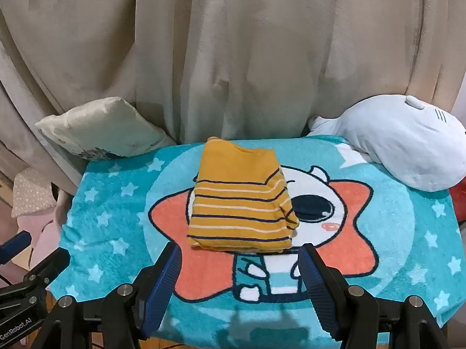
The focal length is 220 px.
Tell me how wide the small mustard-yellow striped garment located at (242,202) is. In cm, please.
20.4
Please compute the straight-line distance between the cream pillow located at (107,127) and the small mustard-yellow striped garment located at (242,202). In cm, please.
36.0
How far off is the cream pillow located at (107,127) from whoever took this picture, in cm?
43.6
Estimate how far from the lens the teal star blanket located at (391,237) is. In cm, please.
40.2
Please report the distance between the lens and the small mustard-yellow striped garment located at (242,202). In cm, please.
43.9
